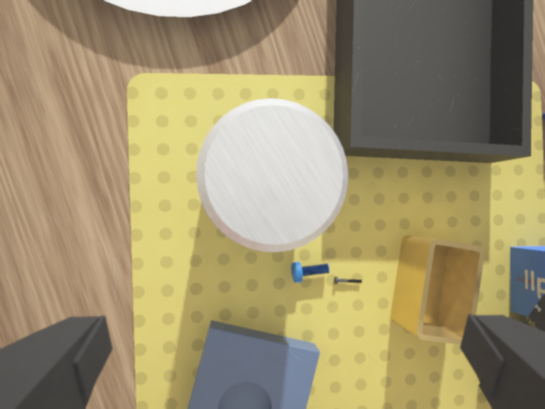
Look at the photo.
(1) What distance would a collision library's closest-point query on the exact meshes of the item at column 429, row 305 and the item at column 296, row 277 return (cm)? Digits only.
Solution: 5.8
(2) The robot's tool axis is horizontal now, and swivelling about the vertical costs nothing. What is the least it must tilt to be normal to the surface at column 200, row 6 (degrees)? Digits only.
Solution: 77
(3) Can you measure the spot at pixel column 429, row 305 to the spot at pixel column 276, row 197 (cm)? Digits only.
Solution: 19.4
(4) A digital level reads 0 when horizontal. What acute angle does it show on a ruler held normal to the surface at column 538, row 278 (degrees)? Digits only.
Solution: 0
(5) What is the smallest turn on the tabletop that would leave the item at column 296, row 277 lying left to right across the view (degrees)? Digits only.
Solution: 6
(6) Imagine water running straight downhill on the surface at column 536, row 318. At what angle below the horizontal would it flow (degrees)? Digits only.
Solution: 90
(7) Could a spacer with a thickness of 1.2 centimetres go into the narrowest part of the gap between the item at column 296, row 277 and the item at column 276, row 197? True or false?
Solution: true
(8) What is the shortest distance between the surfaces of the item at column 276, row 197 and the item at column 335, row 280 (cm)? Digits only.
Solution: 5.5
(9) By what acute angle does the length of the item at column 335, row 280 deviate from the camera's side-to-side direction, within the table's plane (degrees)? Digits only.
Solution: 4
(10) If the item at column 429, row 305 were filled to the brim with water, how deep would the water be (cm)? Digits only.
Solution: 3.7
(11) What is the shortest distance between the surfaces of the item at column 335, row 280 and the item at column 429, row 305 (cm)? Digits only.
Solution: 2.9
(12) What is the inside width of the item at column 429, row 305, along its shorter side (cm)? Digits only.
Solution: 3.5
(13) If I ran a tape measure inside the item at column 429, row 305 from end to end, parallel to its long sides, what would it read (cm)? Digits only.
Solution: 6.3
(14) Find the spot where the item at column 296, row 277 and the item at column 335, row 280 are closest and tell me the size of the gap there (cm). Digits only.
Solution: 0.8
